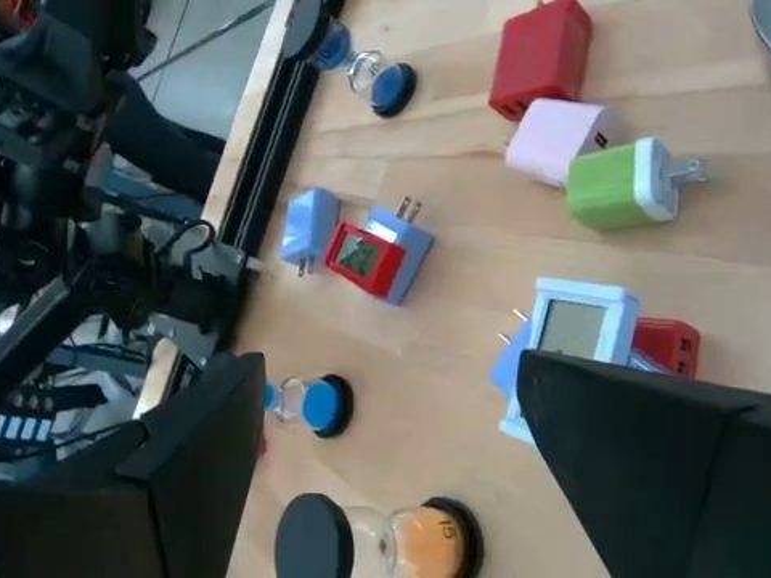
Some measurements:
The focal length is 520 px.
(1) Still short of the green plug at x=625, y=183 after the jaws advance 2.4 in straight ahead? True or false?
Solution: true
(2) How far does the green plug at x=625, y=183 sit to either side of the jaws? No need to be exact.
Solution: Approximately 4 in right.
